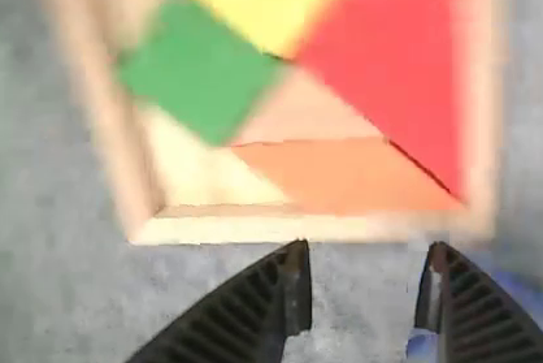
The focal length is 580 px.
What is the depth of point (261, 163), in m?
0.183
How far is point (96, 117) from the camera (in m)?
0.178
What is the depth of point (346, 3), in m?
0.161
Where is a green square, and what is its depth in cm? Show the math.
Pixel: (194, 67)
Endpoints: (148, 36), (251, 108)
Size in the image = √((251 - 148)² + (108 - 36)²) = 126 px
True size ≈ 3.5 cm
Distance from the camera = focal length · true size / size in the image = 580 · 3.5 / 126 = 16.1 cm
